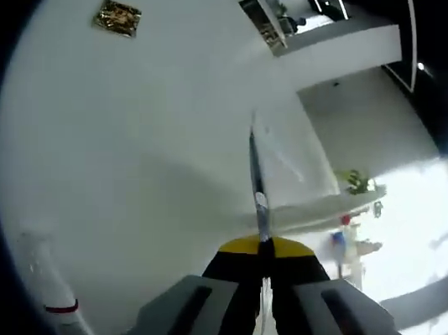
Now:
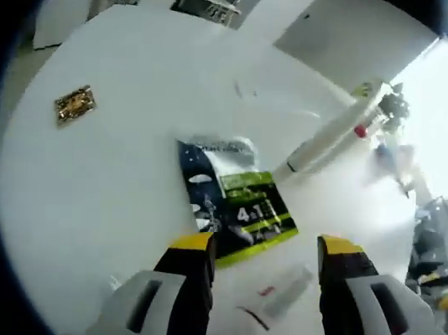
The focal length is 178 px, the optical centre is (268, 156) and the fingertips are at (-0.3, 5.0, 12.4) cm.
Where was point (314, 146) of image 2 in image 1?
[303, 216]
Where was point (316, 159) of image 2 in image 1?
[297, 226]
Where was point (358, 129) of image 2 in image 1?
[345, 217]
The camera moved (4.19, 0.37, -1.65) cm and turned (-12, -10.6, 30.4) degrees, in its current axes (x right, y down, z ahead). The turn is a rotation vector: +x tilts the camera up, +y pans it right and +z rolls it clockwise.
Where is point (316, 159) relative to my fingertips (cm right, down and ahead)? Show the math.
In image 1: (297, 226)
Lens distortion: too large to triangulate
Depth ≈ 21.1 cm
Right of the camera ≈ 5.9 cm
Down from the camera ≈ 0.4 cm
Offset = (right, down, depth) − fingertips = (5.9, 0.4, 21.1) − (-0.3, 5.0, 12.4) = (6.2, -4.6, 8.7) cm
Between the fingers? no
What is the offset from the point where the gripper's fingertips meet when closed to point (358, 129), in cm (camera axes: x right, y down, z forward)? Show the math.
In image 1: (345, 217)
Lens distortion: too large to triangulate
Depth ≈ 20.7 cm
Right of the camera ≈ 11.7 cm
Down from the camera ≈ -3.5 cm
Offset = (right, down, depth) − fingertips = (11.7, -3.5, 20.7) − (-0.3, 5.0, 12.4) = (12.0, -8.5, 8.3) cm
Between the fingers? no
